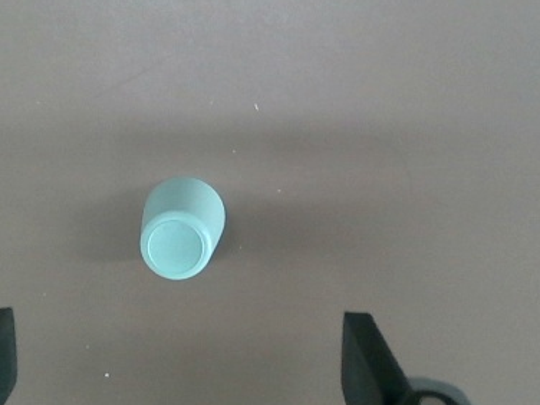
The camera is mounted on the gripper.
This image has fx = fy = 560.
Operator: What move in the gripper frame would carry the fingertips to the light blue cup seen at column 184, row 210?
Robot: left 0.016 meters / down 0.042 meters / forward 0.276 meters
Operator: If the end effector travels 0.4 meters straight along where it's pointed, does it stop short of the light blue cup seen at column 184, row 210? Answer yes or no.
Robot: no
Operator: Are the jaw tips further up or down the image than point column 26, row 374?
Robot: up
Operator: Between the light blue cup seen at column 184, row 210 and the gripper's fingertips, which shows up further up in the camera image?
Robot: the light blue cup seen at column 184, row 210
